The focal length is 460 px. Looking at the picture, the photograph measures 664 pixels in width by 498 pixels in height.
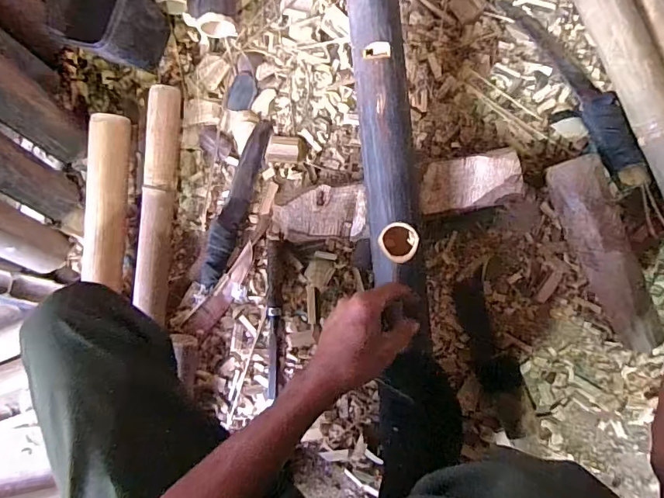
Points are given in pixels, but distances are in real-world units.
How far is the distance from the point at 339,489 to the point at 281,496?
0.264 m

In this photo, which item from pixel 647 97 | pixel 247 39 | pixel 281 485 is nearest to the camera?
pixel 281 485

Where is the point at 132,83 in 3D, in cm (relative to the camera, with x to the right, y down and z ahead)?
(-31.5, -26.1, 73.2)

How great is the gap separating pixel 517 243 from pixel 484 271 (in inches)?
2.24

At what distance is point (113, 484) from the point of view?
44.6cm

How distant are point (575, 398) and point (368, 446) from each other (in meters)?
0.288

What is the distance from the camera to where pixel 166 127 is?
2.212 feet

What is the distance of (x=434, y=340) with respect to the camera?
64.7 centimetres

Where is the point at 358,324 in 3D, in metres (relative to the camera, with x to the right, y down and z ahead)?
(0.027, 0.075, 0.463)

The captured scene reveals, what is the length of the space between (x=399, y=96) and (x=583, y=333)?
0.398m

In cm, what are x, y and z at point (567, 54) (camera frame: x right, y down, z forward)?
(31.6, -26.0, 62.3)

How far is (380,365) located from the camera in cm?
48.0

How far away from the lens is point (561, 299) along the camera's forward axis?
62.8 centimetres

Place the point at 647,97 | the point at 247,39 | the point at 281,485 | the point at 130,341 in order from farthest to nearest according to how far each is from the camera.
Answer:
the point at 247,39, the point at 647,97, the point at 130,341, the point at 281,485

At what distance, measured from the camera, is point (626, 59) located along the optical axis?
559 mm

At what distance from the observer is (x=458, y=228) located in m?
0.645

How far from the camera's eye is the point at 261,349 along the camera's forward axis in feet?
2.268

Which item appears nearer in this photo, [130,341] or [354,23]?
[130,341]

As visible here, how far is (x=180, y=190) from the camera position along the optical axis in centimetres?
71.5

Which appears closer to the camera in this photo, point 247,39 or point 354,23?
point 354,23

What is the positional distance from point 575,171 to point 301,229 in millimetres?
354

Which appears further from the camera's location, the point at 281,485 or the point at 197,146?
the point at 197,146

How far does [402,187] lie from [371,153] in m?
0.058
